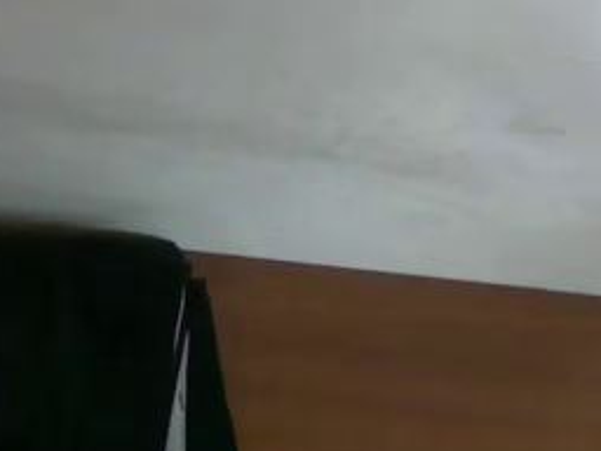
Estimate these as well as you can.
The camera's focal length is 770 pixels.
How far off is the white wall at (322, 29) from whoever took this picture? That's 391 mm.
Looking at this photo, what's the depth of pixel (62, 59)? 408 mm from the camera.
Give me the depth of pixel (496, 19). 385 mm, roughly.
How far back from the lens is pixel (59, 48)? It's roughly 401 mm from the lens.
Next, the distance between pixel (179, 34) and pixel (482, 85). Roughly 168 mm.
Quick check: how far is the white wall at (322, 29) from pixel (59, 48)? They're about 138 mm apart.
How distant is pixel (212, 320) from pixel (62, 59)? My estimate is 204 mm.
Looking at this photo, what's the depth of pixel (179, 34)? About 393 mm from the camera.
